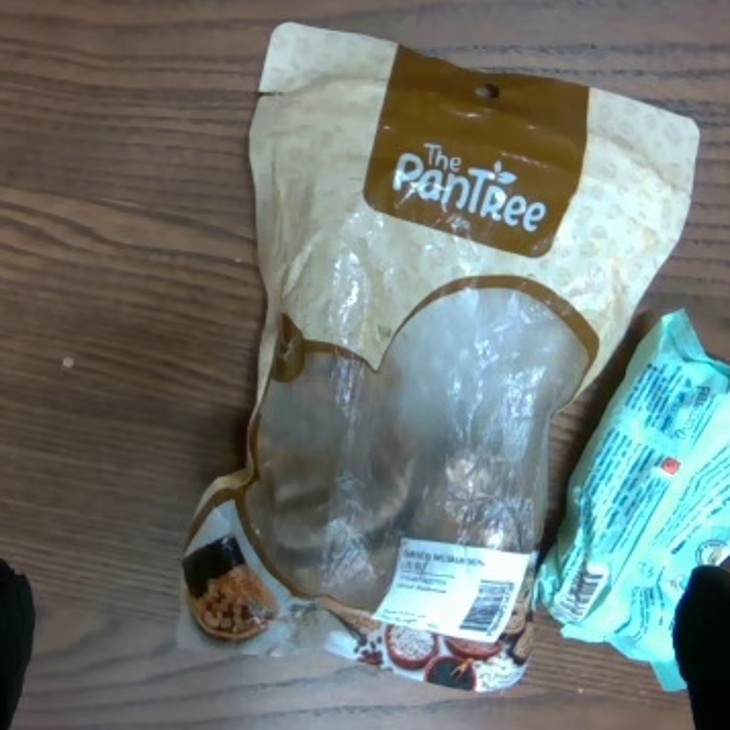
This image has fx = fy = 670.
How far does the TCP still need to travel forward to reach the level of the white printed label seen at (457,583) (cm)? 10.2
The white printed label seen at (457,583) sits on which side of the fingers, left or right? right
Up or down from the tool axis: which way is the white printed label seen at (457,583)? down
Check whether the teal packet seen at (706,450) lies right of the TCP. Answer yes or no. yes
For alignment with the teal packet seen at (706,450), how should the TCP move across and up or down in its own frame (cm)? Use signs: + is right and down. 12.4, 5.4
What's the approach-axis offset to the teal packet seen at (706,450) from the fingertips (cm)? 11.9
